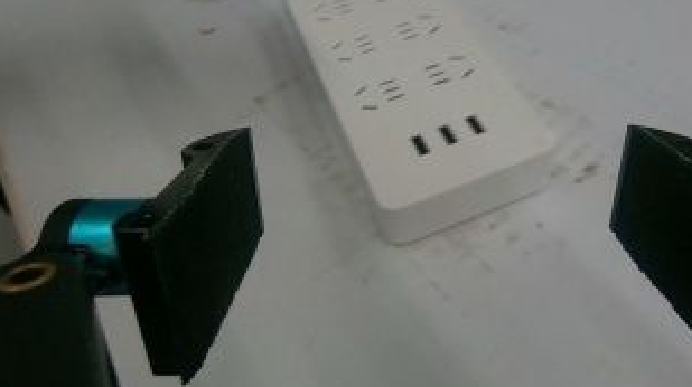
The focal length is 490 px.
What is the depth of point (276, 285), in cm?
21.9
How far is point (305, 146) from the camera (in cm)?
26.9
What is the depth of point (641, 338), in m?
0.189
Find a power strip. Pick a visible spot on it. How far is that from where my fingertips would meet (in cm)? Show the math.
Where the fingertips would meet: pixel (436, 211), depth ≈ 11.2 cm
Power strip: pixel (449, 142), depth ≈ 22.1 cm
Forward = object depth − fingertip depth = 22.1 − 11.2 = 10.9 cm
Right of the fingertips ≈ 1.4 cm
Down from the fingertips ≈ -2.5 cm
Total distance = √(forward² + right² + down²) = √(10.9² + 1.4² + (-2.5)²) = 11.3 cm
